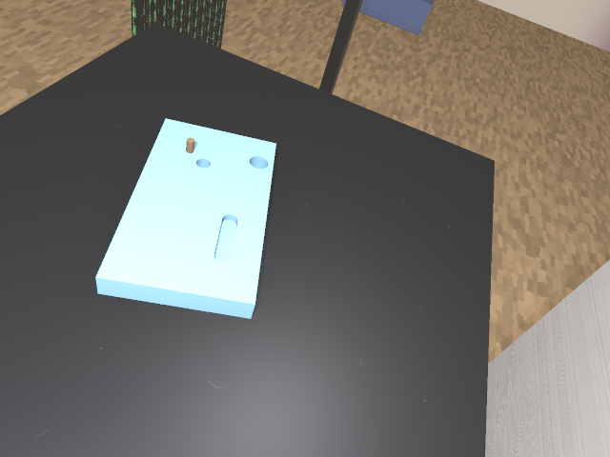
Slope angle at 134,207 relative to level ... 0 degrees
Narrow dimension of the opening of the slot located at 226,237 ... 1.3 centimetres
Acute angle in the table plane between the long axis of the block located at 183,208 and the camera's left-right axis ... 88 degrees
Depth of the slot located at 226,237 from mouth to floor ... 0.7 centimetres
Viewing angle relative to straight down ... 45 degrees
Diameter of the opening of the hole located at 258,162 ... 1.9 centimetres
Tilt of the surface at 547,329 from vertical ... 0 degrees
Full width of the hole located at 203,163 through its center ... 1.3 centimetres
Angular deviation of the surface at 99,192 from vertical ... 90 degrees
